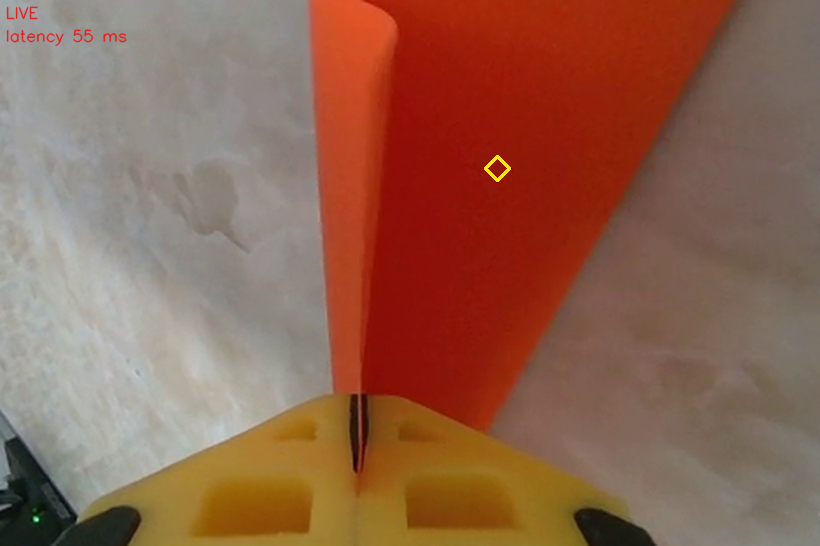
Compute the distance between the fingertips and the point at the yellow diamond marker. 4.8 cm.
